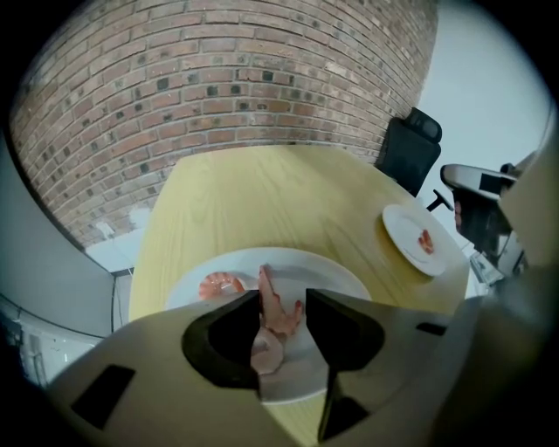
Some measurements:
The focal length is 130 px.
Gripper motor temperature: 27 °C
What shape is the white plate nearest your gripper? Round
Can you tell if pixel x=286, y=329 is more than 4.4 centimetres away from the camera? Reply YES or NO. YES.
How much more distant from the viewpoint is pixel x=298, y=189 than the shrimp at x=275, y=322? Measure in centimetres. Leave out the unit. 14.3
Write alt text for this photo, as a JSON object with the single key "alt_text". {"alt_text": "Wrist camera view of a black-fingered gripper over a white plate of shrimp on a light wooden table, with a second plate and a brick wall beyond."}
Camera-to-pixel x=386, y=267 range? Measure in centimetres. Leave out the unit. 13.9
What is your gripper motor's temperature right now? 27 °C
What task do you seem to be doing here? Moving shrimp between plates
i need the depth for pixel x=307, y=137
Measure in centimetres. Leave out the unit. 60.3
